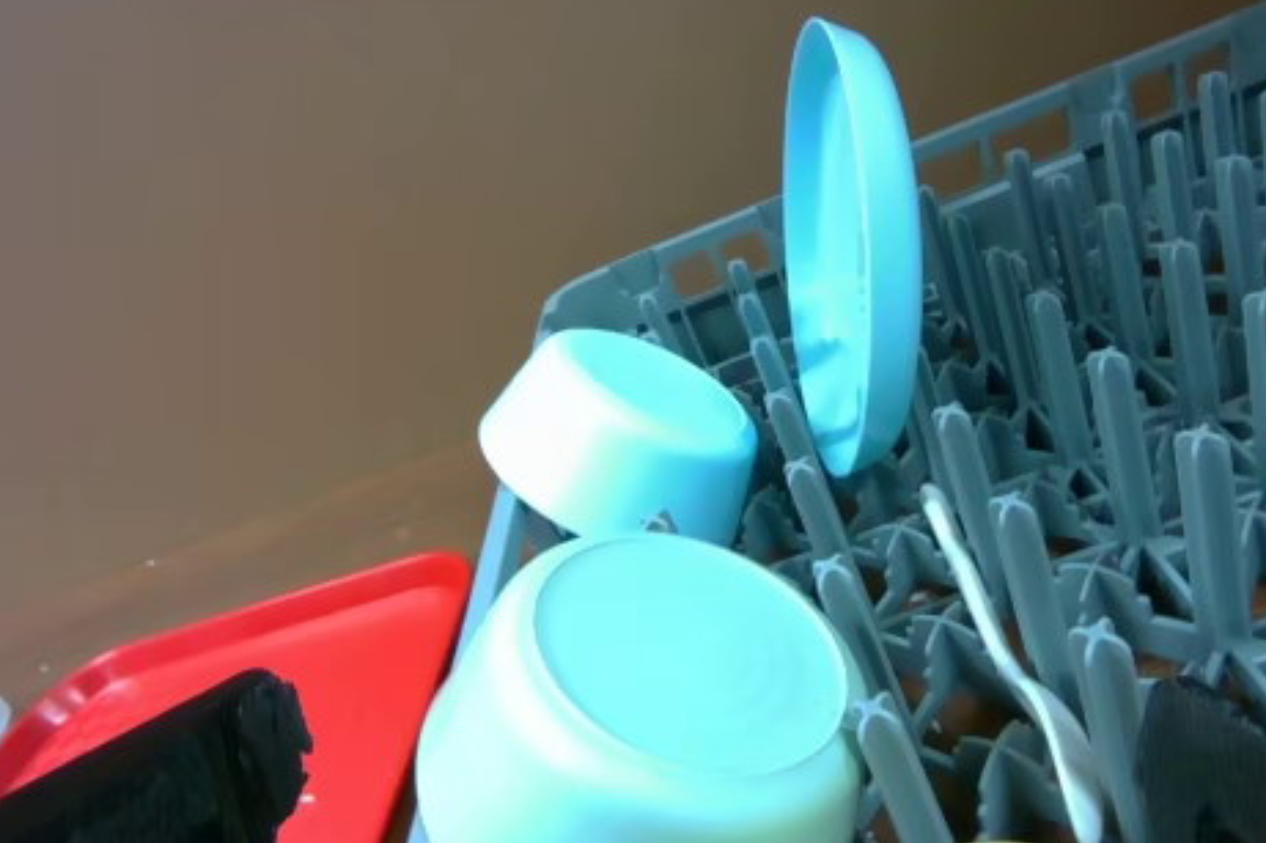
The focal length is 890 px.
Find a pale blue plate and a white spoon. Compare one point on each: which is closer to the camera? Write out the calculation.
Pale blue plate: at (855, 130), depth ≈ 29.5 cm
White spoon: at (1069, 748), depth ≈ 23.2 cm
Depths: 23.2 < 29.5
Closer to the camera: white spoon
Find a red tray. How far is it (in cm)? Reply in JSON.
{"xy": [355, 638], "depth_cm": 47.6}
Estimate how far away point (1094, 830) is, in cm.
22.5
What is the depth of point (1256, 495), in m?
0.31
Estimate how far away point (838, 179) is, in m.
0.41
